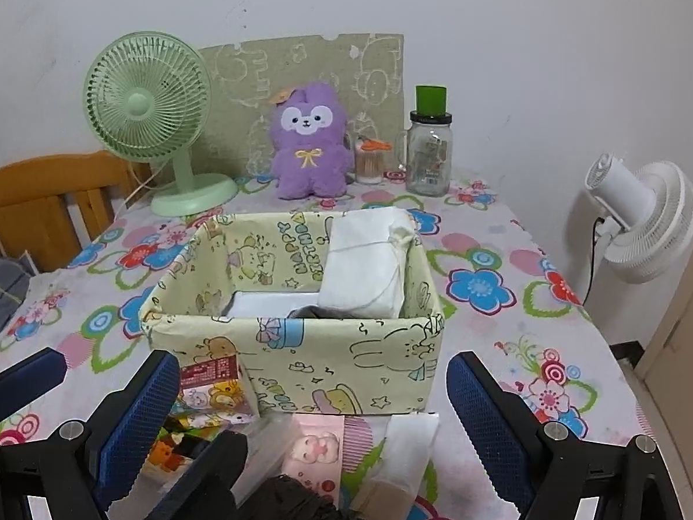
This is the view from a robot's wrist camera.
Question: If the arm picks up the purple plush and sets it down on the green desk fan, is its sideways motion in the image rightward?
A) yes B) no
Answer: B

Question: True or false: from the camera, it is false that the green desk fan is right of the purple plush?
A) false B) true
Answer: B

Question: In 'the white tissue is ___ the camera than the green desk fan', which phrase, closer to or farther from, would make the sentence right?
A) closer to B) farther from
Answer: A

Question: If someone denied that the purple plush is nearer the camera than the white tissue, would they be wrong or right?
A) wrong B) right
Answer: B

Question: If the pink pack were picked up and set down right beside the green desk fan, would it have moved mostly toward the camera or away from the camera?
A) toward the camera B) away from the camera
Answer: B

